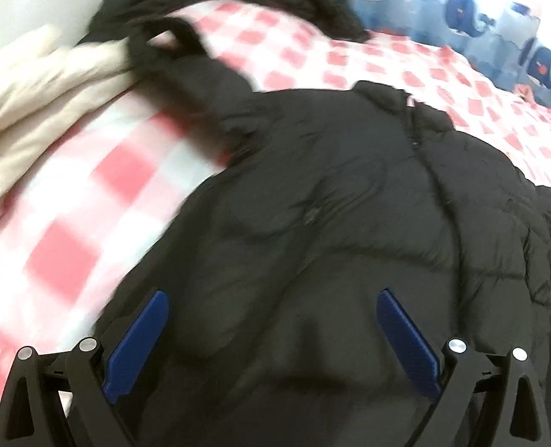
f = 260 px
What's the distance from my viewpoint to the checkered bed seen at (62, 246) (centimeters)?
Approximately 13.3cm

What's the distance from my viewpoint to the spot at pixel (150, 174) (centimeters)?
Approximately 20.8cm

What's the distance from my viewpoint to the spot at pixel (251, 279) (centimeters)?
Approximately 17.5cm

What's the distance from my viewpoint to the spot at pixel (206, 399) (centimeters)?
Approximately 12.8cm

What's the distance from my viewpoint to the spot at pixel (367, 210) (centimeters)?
Approximately 21.8cm

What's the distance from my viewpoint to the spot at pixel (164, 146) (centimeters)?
Approximately 23.1cm

